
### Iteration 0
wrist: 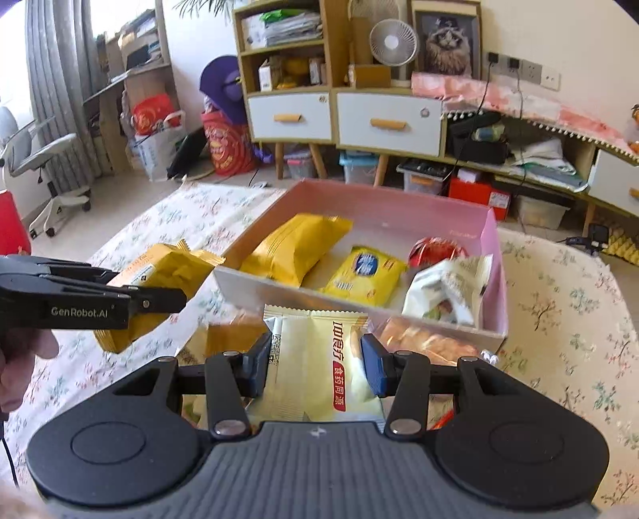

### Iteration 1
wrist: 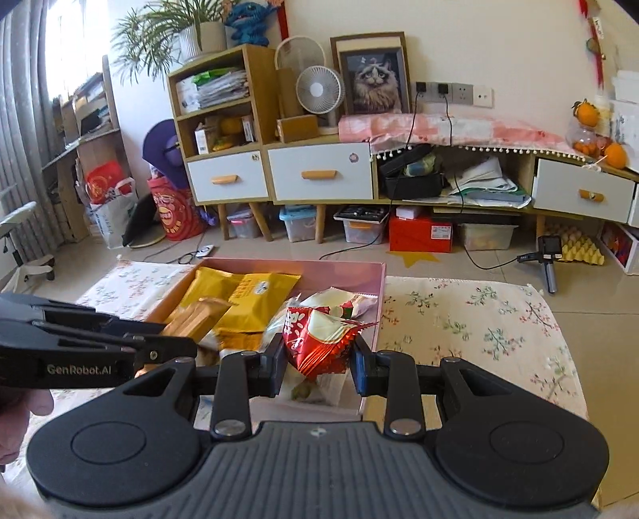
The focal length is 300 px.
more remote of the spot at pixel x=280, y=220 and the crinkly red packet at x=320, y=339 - The spot at pixel x=280, y=220
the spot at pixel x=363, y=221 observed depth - 103.2 cm
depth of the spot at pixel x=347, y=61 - 92.6 cm
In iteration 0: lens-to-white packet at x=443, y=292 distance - 21.8 cm
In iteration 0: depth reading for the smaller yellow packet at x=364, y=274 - 26.0 cm
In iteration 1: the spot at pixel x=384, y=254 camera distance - 104.1 cm
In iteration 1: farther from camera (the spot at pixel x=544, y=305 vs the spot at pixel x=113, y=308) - The spot at pixel x=113, y=308
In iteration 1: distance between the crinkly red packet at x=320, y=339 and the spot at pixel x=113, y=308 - 44.8 cm
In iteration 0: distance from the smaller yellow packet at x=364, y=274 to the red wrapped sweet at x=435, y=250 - 7.6 cm
